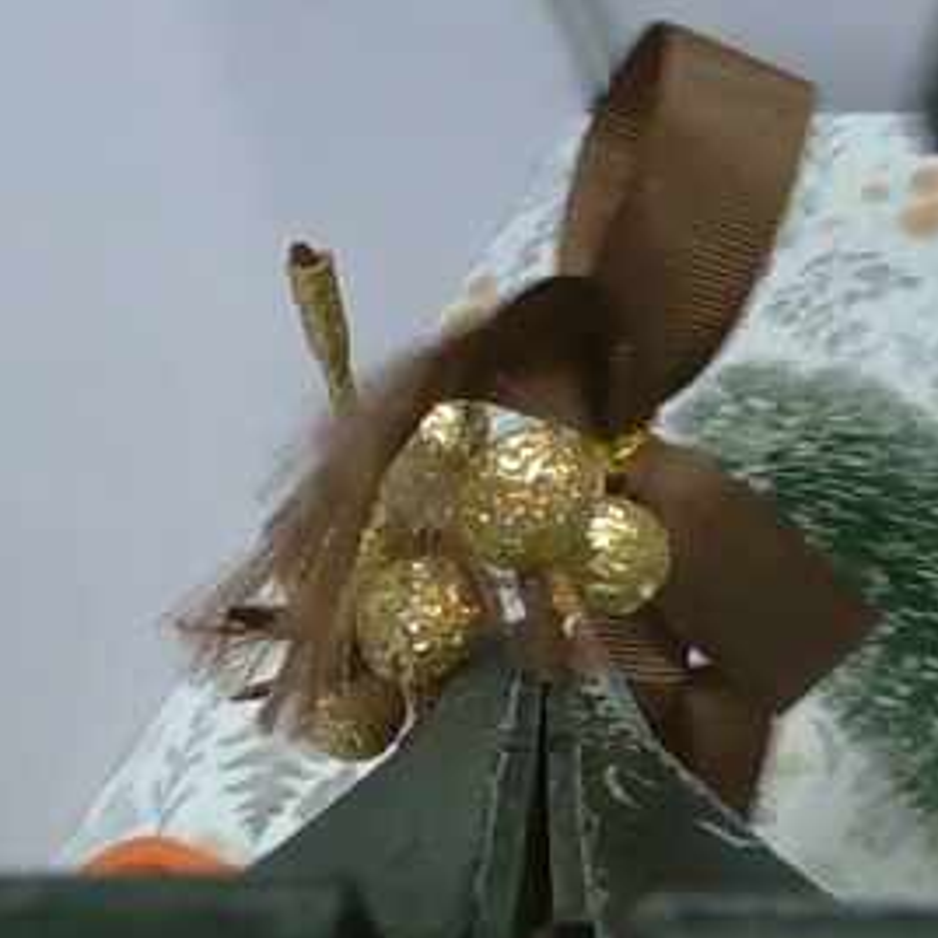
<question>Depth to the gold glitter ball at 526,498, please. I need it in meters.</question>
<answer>Close to 0.128 m.</answer>
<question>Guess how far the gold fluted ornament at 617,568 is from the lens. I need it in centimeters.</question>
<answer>13.6 cm from the camera.</answer>
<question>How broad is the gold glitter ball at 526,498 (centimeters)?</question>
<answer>About 1.2 cm.</answer>
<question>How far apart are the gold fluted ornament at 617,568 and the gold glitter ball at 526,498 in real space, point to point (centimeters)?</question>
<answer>~1.4 cm</answer>
